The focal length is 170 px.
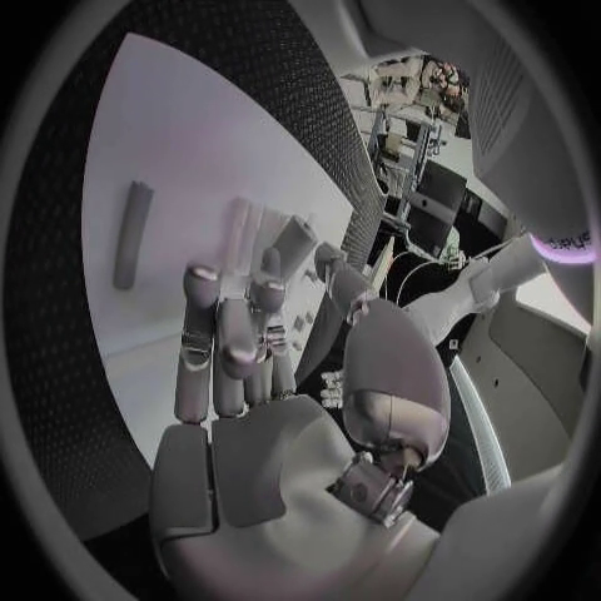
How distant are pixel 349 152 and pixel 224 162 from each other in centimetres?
22.7

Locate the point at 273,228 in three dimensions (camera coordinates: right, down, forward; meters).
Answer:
(-0.022, -0.053, 0.150)

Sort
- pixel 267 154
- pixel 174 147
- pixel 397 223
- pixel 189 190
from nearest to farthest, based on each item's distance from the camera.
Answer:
pixel 174 147
pixel 189 190
pixel 267 154
pixel 397 223

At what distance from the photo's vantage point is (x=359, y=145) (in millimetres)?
253

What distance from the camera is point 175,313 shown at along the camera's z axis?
0.120 meters

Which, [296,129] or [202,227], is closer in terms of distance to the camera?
[202,227]

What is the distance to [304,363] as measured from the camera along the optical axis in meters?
0.516

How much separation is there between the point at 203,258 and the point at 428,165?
1425 millimetres

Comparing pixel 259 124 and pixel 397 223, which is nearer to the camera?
pixel 259 124

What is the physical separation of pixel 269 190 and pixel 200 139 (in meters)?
0.076

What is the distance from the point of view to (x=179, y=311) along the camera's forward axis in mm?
122

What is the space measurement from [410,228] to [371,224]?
0.720 m

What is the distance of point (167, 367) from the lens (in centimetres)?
12.3

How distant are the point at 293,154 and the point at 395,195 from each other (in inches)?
81.22

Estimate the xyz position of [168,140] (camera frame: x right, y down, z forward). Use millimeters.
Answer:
(-77, -77, 66)

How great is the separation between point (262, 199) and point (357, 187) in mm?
255

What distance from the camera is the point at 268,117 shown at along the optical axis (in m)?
0.110

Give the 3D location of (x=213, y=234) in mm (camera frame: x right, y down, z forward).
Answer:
(-67, -42, 122)

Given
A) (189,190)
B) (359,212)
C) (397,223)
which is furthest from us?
(397,223)

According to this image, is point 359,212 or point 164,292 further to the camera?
point 359,212

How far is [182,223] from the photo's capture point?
9.8cm

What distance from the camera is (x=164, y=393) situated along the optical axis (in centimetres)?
12.2

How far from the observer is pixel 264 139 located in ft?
0.388
